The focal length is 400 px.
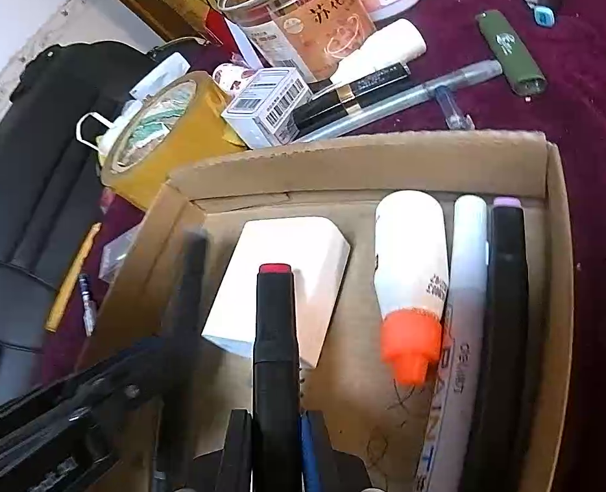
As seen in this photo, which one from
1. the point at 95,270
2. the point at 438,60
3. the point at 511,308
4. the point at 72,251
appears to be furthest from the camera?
the point at 72,251

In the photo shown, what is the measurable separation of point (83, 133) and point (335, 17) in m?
0.76

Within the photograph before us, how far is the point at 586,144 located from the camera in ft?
0.47

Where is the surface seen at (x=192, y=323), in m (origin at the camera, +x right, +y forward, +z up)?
(-0.051, 0.177, -0.035)

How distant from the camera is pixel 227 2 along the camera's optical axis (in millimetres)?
212

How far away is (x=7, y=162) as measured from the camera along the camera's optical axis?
2.909 ft

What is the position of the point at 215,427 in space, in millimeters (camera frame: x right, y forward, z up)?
(-37, 156, -77)

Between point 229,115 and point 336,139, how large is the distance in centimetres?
9.7

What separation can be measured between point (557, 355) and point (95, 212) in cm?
113.8

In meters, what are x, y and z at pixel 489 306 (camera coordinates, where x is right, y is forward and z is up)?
(0.061, 0.119, -0.017)

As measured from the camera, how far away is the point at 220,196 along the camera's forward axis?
0.703 ft

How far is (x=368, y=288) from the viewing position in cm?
15.6

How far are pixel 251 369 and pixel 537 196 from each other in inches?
5.31

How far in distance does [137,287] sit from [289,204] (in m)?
0.10

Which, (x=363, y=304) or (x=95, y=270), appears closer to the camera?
(x=363, y=304)

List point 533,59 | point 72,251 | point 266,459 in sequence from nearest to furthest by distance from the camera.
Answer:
1. point 266,459
2. point 533,59
3. point 72,251

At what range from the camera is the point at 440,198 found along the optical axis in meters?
0.15

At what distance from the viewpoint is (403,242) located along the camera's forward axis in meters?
0.13

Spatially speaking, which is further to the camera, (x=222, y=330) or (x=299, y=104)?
(x=299, y=104)

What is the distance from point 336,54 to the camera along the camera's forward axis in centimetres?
23.1

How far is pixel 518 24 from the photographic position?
20.0 centimetres

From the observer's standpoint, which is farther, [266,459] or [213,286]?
[213,286]

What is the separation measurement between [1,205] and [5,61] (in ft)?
2.10
